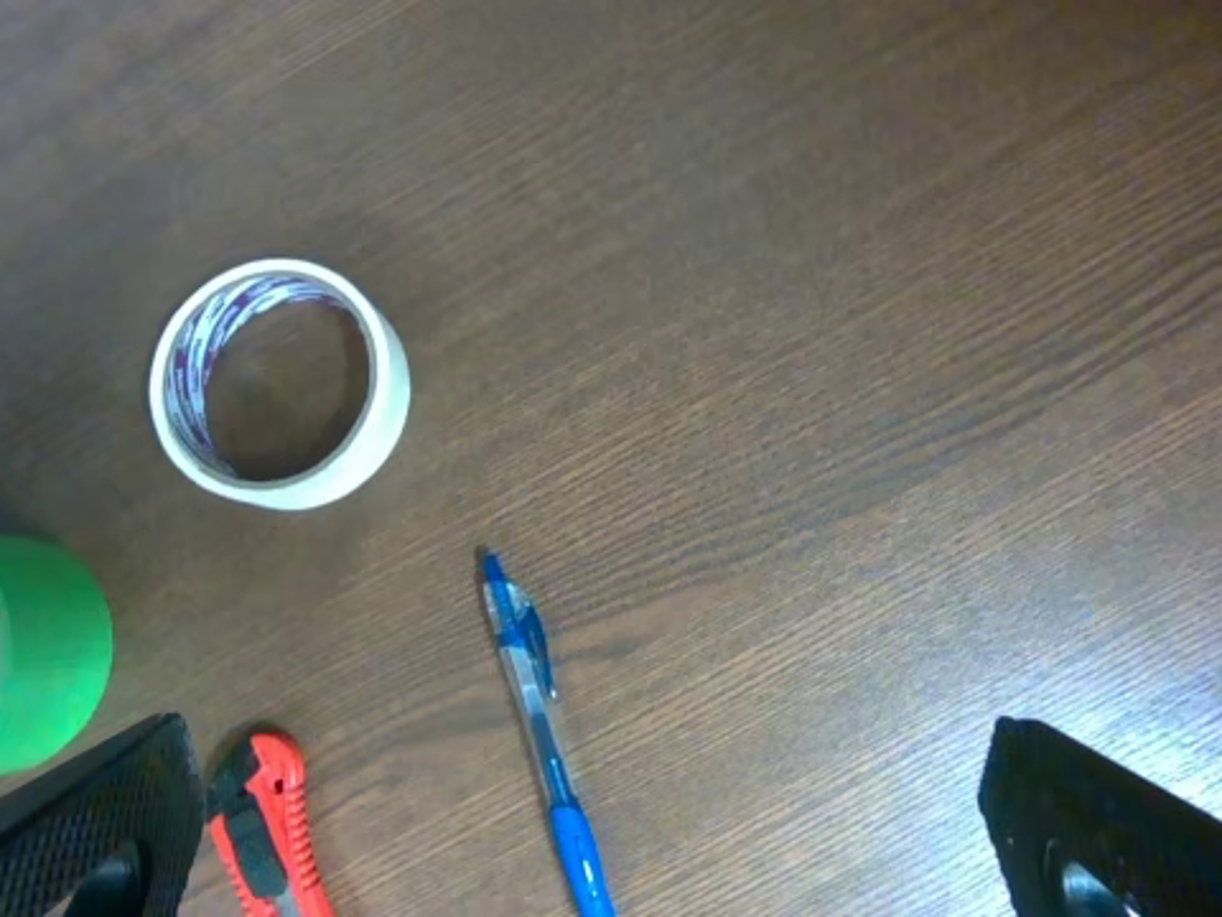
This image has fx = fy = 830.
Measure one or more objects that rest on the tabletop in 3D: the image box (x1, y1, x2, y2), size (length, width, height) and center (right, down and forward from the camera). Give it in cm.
white tape roll: [148, 260, 410, 512], [9.3, 9.0, 2.5], [-12.0, -2.7, 30.7] cm

